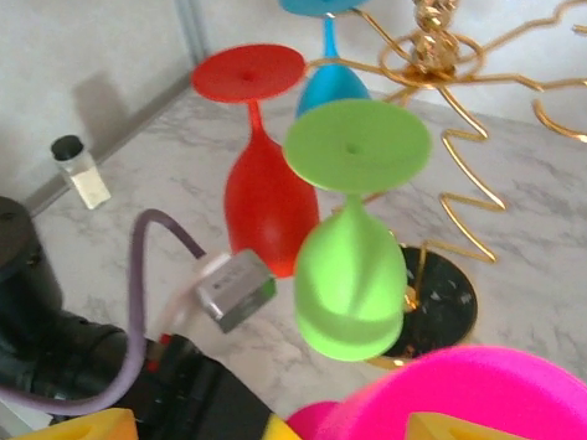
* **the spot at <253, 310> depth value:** 28.8 cm
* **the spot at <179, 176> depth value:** 75.3 cm
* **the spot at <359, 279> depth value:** 30.3 cm
